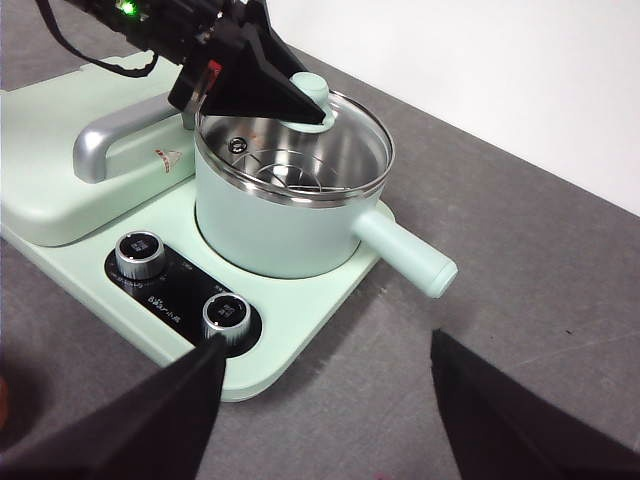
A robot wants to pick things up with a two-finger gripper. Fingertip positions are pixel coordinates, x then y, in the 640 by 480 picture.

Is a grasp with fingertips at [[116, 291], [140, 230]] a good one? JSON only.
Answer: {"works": true}

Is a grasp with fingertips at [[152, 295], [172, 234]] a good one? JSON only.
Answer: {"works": false, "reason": "slips"}

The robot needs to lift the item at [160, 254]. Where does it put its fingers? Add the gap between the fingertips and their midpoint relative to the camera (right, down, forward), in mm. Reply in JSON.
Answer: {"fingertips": [[124, 232], [140, 298]], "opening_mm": 67, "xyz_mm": [-147, 19, 340]}

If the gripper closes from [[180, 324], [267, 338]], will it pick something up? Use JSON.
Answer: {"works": true}

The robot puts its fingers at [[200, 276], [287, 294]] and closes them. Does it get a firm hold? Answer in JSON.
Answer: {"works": false, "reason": "misses"}

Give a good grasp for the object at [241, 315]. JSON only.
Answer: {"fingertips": [[186, 319], [264, 324]]}

